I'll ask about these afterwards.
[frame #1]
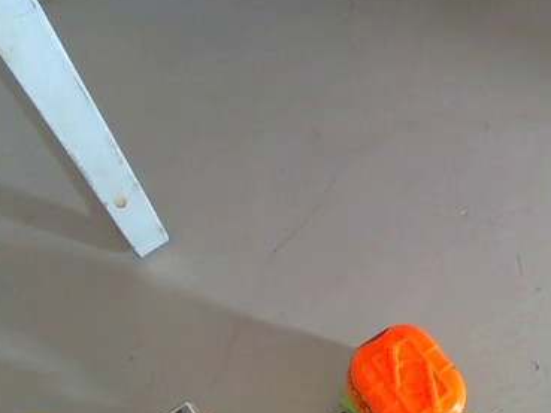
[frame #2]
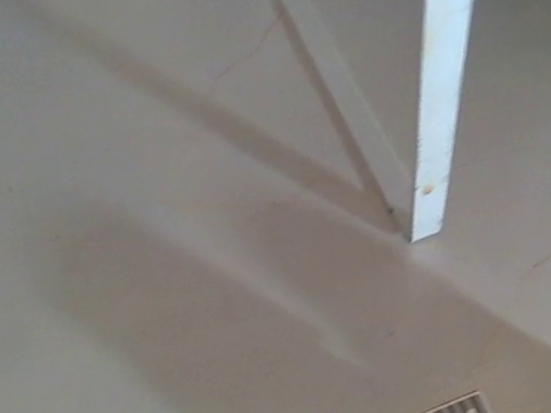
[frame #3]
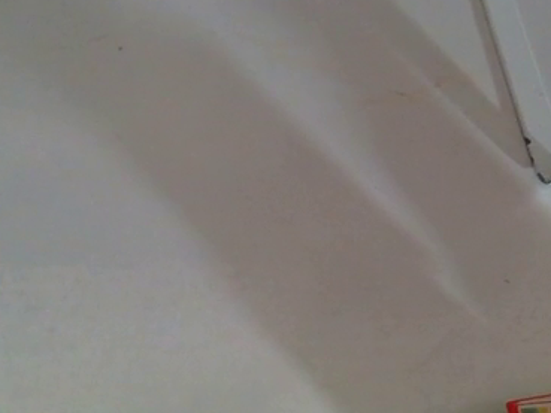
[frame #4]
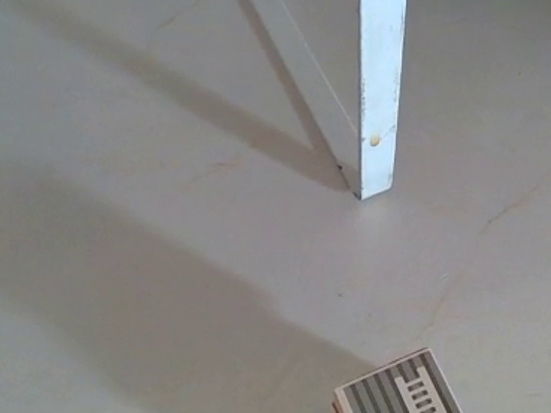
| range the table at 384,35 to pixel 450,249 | 82 mm. |
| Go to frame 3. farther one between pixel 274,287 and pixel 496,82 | Pixel 496,82. |
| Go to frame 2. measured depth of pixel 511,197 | 211 mm. |
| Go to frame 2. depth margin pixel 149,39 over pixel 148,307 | 70 mm. |
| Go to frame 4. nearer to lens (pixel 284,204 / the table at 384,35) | The table at 384,35. |
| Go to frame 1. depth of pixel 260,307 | 195 mm. |
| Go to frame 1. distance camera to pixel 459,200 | 209 mm. |
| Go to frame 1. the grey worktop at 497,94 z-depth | 233 mm. |
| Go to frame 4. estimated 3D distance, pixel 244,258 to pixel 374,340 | 50 mm. |
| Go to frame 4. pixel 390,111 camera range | 161 mm. |
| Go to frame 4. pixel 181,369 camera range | 180 mm. |
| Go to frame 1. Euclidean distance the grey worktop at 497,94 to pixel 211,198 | 123 mm. |
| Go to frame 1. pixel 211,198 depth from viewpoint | 218 mm. |
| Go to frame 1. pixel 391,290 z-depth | 194 mm. |
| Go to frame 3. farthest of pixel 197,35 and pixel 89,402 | Pixel 197,35. |
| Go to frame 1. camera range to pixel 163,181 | 223 mm. |
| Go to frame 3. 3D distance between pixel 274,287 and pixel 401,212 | 42 mm. |
